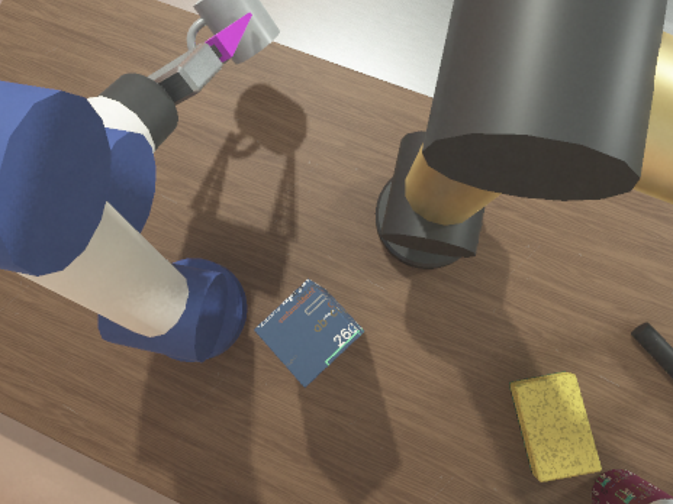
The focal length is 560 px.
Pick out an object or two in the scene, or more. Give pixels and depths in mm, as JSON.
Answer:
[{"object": "mug", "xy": [228, 10], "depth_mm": 607}, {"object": "sponge", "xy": [554, 426], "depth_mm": 663}, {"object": "box", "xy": [309, 330], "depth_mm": 530}]

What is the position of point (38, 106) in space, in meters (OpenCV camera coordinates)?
(-0.144, -0.071, 0.264)

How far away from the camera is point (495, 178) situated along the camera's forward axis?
303 millimetres

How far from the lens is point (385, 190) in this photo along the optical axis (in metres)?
0.710

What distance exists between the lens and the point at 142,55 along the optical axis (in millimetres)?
794

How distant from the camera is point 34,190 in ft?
0.899

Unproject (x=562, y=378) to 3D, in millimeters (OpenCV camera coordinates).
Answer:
(263, 147, 669)

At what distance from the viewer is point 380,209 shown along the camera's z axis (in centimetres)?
70.8

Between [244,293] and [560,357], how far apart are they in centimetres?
40.5

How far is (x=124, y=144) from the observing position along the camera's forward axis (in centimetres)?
43.0

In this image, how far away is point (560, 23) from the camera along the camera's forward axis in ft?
0.774

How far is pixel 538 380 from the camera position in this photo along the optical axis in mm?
673

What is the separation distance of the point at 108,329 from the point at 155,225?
0.690 ft

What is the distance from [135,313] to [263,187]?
0.310 m
